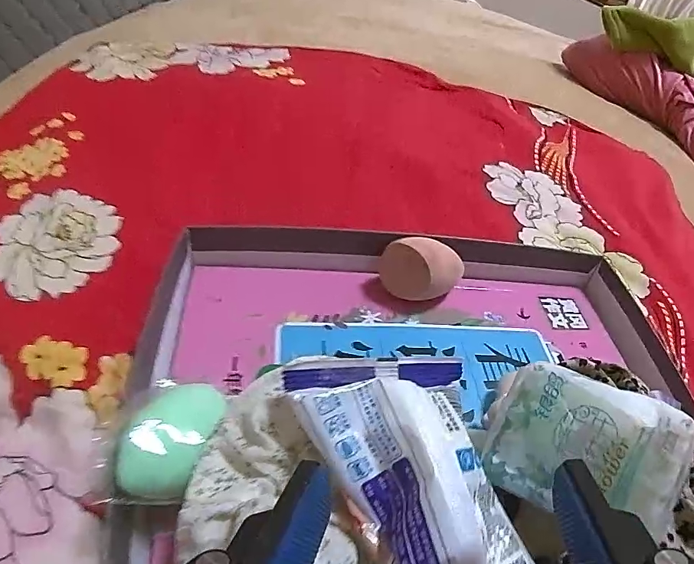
Q1. How much further from the lens than the green egg @ (168, 441) is the spot at pixel (376, 333) in cm? Digits only.
A1. 11.6

Q2. If you measured straight from the green egg @ (168, 441) to the pink sponge egg @ (422, 268) with a ruler, what would you get in cm? Digits only.
A2. 17.3

Q3. Give an estimate of the distance between the red floral blanket @ (312, 149) and the floral cloth @ (240, 468). Measure in cm. Digits only.
A3. 31.6

Q4. How far is it from the green tissue pack @ (591, 434) over to the blue-white packet @ (420, 484) in cm? Digits only.
A4. 6.6

Q5. As seen in the photo, which lies farther from the camera: the pink sponge egg @ (422, 268) or the blue-white packet @ (420, 484)?
A5. pink sponge egg

